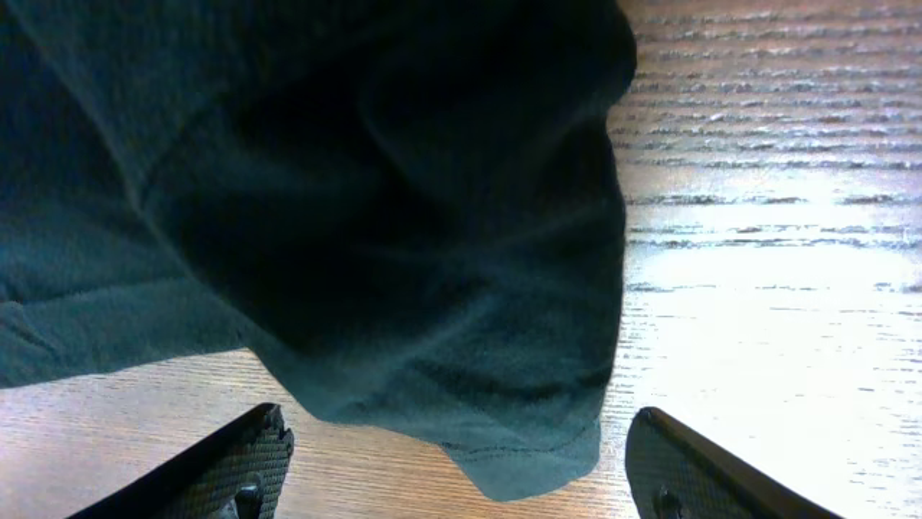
Lining up the fingers on the dark cloth seen at [309, 186] means moving them 2.3 cm left and 5.1 cm up.
